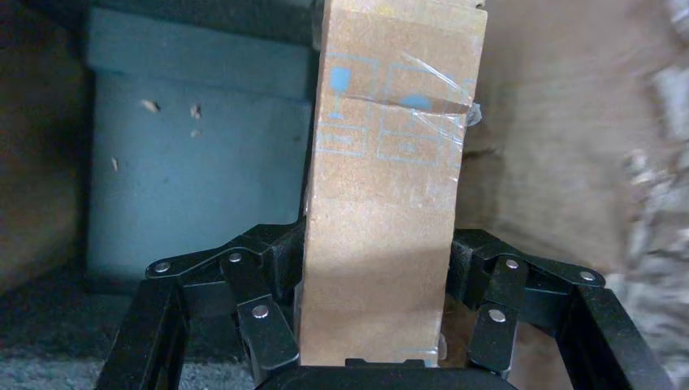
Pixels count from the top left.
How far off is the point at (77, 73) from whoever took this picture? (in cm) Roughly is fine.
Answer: 27 cm
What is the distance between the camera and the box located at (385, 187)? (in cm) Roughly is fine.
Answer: 12 cm
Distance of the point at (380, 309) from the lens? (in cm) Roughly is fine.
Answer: 13 cm
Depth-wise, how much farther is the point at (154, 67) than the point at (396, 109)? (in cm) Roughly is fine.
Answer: 16 cm
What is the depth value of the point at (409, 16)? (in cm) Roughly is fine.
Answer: 11 cm
